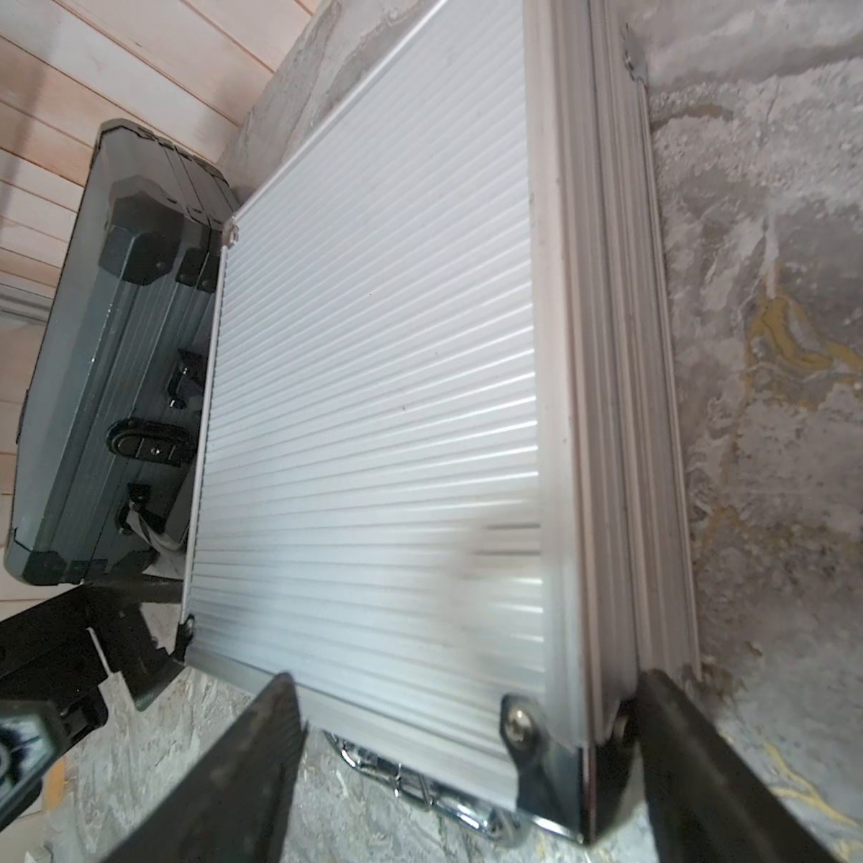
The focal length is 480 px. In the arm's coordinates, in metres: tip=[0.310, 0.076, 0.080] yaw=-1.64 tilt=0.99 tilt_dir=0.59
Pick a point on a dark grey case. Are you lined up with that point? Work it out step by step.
Dark grey case: at (113, 403)
Spot straight below the gripper: (498, 695)
Gap right in the image ≈ -0.338 m
Gap up in the image ≈ 0.125 m
Image right, in the arm's axes = (cos(yaw), sin(yaw)) = (cos(-1.64), sin(-1.64)) = (-0.069, -0.998)
Image up, in the arm's axes = (-sin(yaw), cos(yaw)) = (0.998, -0.069)
Move = gap right * image right + gap up * image up = -0.338 * (-0.069, -0.998) + 0.125 * (0.998, -0.069) = (0.148, 0.329) m
Goal = tip + move = (0.310, 0.076) + (0.148, 0.329) = (0.458, 0.405) m
Distance to move = sqrt(0.148^2 + 0.329^2) = 0.361 m
Lined up (within 0.02 m)? 0.361 >= 0.02, so no
